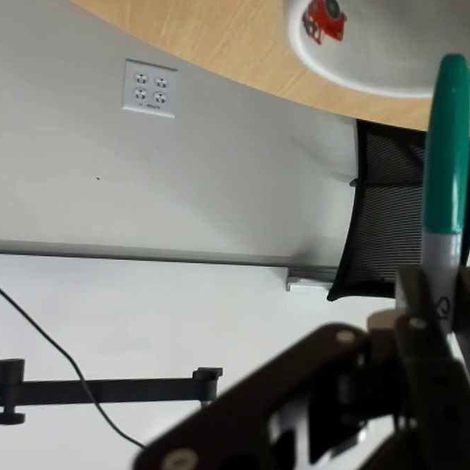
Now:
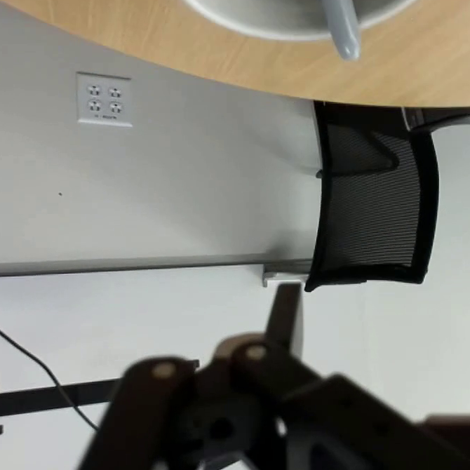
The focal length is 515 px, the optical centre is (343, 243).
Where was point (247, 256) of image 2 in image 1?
[273, 258]
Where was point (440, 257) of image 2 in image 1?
hidden
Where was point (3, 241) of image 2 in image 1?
[38, 221]
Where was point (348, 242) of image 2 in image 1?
[376, 254]
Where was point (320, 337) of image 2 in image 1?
hidden
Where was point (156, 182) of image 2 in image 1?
[192, 176]
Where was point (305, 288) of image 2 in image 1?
[327, 297]
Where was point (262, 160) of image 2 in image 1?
[297, 163]
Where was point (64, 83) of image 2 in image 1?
[113, 70]
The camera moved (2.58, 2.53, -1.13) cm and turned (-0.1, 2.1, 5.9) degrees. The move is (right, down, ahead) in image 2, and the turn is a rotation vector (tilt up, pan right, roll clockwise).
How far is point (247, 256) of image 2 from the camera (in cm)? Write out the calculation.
Match in image 1: (273, 258)
Lens distortion: small
With the camera's turn undone = (273, 258) rotated by (0.1, -2.1, -5.9) degrees = (256, 265)
Parallax in x = 256 - 247 = 9 px, too small to triangulate
Estimated depth ≈ 142.5 cm
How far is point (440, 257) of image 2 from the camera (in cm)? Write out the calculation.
Match in image 1: hidden, so can't triangulate
Estimated depth ≈ 184.8 cm
